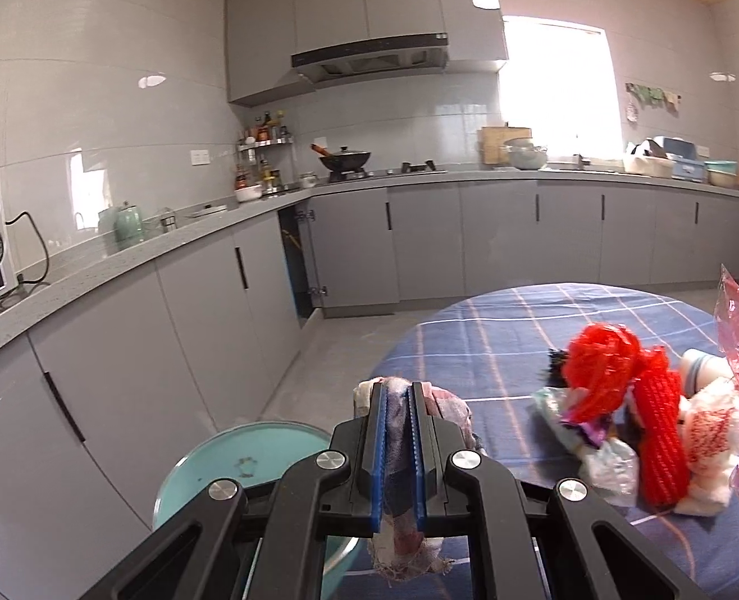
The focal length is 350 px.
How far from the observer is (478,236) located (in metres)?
1.776

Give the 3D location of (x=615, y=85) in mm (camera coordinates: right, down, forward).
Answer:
(1782, -1629, 1713)

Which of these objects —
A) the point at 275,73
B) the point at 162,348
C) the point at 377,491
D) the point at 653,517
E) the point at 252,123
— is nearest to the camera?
the point at 377,491

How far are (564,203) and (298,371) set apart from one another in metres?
1.635

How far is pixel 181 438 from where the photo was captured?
737 mm

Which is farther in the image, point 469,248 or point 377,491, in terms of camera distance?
point 469,248

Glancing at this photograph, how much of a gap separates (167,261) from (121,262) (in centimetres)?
18.1

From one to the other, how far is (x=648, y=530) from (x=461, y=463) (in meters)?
0.218

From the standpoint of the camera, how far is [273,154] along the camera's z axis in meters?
2.265

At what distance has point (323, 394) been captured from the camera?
1.385 meters

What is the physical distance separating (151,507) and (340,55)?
2121mm

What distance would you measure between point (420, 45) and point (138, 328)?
1.859 meters

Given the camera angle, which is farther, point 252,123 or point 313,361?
point 252,123

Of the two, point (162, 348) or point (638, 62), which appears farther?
point (638, 62)

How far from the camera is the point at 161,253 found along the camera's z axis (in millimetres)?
707

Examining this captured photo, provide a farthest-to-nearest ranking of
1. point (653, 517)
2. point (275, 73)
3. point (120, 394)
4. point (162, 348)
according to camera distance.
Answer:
point (275, 73), point (162, 348), point (120, 394), point (653, 517)

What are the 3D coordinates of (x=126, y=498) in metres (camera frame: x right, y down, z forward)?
(-0.522, 0.408, 0.503)

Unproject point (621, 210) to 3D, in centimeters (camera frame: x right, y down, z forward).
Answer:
(144.5, -53.6, 157.1)

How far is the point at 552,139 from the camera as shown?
1979 mm

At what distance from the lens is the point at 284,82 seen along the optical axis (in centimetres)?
178.6

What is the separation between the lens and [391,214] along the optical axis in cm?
179.9

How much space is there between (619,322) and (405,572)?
0.506 metres

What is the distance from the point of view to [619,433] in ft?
0.804
